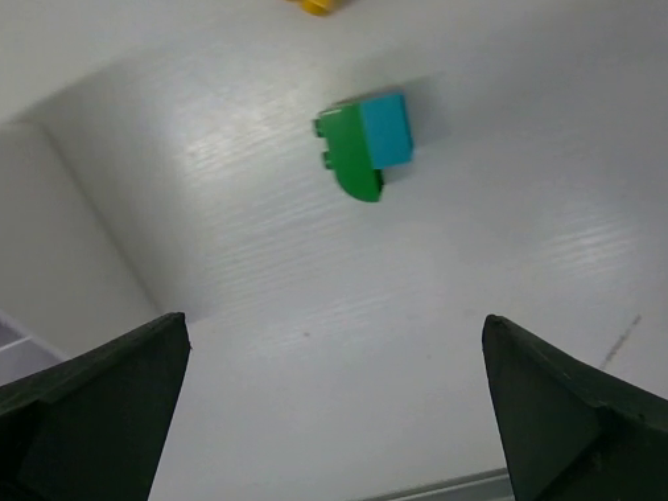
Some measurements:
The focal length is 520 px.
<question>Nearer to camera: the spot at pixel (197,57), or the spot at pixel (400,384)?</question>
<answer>the spot at pixel (197,57)</answer>
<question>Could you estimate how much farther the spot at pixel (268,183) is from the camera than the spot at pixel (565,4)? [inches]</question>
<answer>2.2in</answer>
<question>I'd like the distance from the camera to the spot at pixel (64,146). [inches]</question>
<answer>11.9in</answer>
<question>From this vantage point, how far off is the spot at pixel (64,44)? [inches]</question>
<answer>11.0in</answer>
